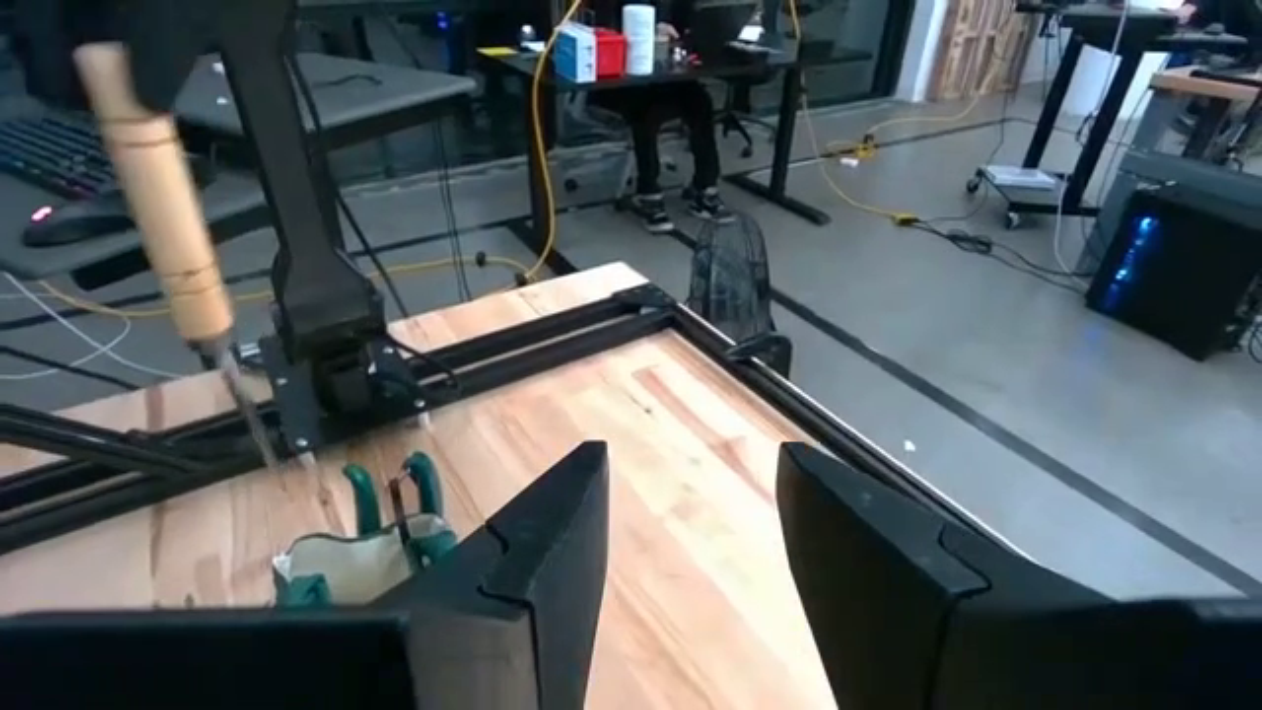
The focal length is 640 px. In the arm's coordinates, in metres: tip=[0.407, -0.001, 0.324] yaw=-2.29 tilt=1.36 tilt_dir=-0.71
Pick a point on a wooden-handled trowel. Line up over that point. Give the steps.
Wooden-handled trowel: pixel (170, 217)
Where the gripper would land: below the picture
Error right in the picture ≈ -0.166 m
Error up in the picture ≈ 0.117 m
Picture right, in the arm's axes = (cos(yaw), sin(yaw)) = (cos(-2.29), sin(-2.29)) = (-0.659, -0.752)
Picture up, in the arm's axes = (-sin(yaw), cos(yaw)) = (0.752, -0.659)
Move = error right × picture right + error up × picture up = -0.166 × (-0.659, -0.752) + 0.117 × (0.752, -0.659) = (0.197, 0.048) m
Goal = tip + move = (0.407, -0.001) + (0.197, 0.048) = (0.604, 0.047) m
Distance to move = √(0.197² + 0.048²) = 0.203 m
Lined up already (within 0.02 m)? 0.203 ≥ 0.02, so no
